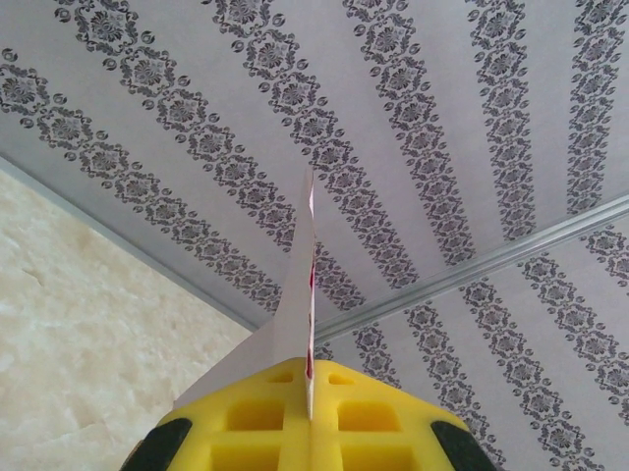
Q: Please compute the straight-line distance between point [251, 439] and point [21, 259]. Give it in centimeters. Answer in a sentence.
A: Point [251, 439] and point [21, 259] are 48.3 cm apart.
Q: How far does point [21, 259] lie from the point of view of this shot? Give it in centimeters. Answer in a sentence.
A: From where the picture was taken, point [21, 259] is about 42.8 cm away.
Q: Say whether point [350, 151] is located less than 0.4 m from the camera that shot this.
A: Nope
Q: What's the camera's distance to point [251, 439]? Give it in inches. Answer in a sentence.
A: Looking through the camera, point [251, 439] is about 2.4 in away.
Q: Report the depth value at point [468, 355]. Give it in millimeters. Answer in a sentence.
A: In this image, the depth of point [468, 355] is roughly 801 mm.
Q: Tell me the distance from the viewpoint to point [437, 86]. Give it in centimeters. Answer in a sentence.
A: The range from the camera to point [437, 86] is 54.7 cm.
